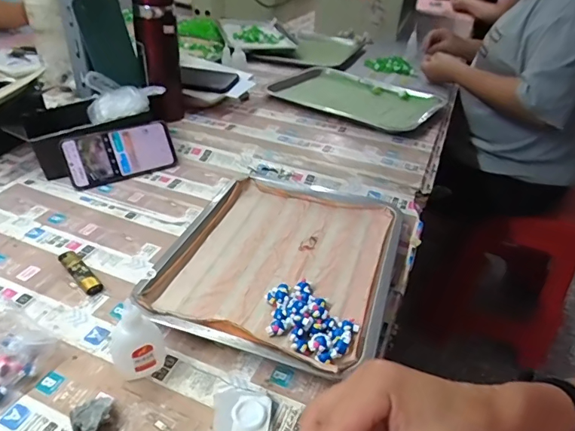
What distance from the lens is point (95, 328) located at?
0.451m

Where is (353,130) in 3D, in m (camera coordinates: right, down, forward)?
(0.121, -0.154, 0.793)

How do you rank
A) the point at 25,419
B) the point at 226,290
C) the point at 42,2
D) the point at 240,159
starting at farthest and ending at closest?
the point at 42,2 → the point at 240,159 → the point at 226,290 → the point at 25,419

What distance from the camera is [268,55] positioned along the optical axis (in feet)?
3.391

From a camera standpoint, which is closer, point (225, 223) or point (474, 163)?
point (225, 223)

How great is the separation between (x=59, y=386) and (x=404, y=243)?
0.427 metres

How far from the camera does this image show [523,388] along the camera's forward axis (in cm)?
29.8

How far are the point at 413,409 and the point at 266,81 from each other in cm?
87.5

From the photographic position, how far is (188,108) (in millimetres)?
824

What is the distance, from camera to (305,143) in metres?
0.757

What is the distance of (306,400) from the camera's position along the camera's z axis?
0.400 m

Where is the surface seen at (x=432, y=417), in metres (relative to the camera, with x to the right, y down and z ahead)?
(0.080, 0.111, 0.240)

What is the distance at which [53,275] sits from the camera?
20.14 inches

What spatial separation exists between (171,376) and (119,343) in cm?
6.3

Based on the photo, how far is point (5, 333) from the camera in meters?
0.395

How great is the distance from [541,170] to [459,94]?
0.791ft

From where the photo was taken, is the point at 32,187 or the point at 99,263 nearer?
the point at 99,263

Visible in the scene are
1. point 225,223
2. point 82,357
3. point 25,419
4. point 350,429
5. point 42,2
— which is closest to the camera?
point 350,429

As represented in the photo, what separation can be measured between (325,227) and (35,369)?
36.9cm

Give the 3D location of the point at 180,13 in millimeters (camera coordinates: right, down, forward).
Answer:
(-349, -660, 1421)

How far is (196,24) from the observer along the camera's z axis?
1.227 meters

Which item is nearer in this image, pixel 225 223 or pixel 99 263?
pixel 99 263

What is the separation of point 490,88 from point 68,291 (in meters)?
0.795
